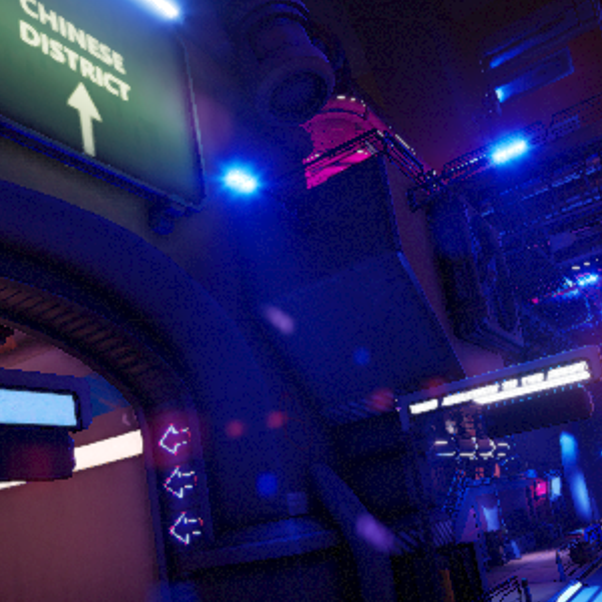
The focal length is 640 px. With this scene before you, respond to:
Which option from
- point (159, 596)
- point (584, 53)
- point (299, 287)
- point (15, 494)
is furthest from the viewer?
point (584, 53)

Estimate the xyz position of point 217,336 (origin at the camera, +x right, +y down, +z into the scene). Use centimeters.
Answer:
(-240, 116, 1883)

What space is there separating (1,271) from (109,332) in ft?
12.9

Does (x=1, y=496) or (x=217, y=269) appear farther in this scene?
(x=1, y=496)

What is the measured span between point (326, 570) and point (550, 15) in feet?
268

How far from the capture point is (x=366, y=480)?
798 inches

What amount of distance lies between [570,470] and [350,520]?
4379 centimetres

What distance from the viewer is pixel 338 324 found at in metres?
18.5

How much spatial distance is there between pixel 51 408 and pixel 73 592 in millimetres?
15257

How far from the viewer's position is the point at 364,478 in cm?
2033

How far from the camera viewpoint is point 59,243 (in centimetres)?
1633

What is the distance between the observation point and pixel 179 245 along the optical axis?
691 inches

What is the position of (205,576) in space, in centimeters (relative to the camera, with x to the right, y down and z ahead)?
(-284, 824, 1804)

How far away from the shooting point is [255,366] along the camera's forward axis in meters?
18.7

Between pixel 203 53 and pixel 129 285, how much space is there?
7.81m

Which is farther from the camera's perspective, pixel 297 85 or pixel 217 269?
pixel 297 85

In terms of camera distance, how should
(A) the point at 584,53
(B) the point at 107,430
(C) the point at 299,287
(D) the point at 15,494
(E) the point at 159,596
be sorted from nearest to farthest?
(C) the point at 299,287
(E) the point at 159,596
(B) the point at 107,430
(D) the point at 15,494
(A) the point at 584,53

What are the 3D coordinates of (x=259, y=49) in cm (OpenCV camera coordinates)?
(-119, -726, 2088)

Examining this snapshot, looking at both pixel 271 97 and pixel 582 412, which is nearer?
pixel 582 412

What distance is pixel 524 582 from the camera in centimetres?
2097

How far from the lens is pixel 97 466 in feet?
73.9

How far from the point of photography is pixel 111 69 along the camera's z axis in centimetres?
1667

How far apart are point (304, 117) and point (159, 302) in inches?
315
